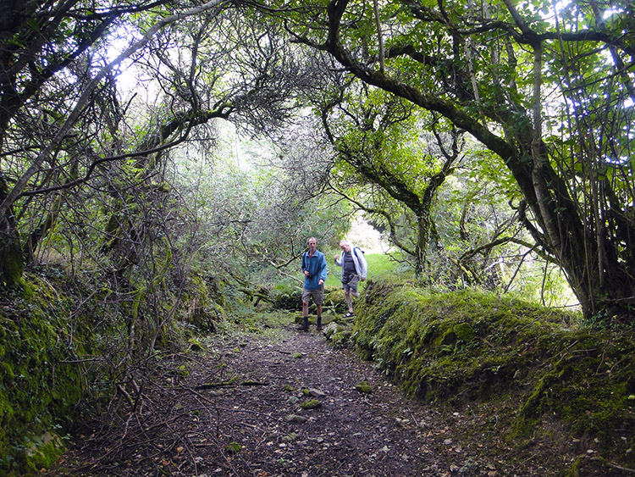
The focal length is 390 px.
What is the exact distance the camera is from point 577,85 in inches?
131

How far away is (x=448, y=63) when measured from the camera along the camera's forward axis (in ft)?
17.8

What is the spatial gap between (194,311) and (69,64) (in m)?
6.06

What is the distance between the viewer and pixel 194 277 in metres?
8.76

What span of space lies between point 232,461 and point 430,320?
3.31m

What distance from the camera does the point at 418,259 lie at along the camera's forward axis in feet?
31.5

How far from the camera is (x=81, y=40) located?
11.0 feet

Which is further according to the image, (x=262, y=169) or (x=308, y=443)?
(x=262, y=169)

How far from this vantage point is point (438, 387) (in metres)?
4.65

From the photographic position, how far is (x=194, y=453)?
3695 millimetres

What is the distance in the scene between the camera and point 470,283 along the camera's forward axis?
25.8 feet

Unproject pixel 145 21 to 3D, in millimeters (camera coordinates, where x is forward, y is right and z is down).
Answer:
(5129, -2256, -2838)

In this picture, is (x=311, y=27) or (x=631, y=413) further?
(x=311, y=27)

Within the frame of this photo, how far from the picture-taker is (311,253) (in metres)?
10.3

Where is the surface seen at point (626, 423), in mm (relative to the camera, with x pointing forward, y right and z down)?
(2742, 2166, 1292)

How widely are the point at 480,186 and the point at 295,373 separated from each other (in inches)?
173

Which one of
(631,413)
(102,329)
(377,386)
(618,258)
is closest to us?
(631,413)

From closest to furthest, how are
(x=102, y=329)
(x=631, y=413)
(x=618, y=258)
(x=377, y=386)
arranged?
(x=631, y=413), (x=618, y=258), (x=102, y=329), (x=377, y=386)

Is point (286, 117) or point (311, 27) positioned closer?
point (311, 27)

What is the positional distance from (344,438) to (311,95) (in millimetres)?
6066

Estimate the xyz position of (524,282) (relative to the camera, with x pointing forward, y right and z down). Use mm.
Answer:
(8008, 4231, 900)

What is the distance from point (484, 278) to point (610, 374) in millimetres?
4850

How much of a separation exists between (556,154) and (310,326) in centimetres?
823
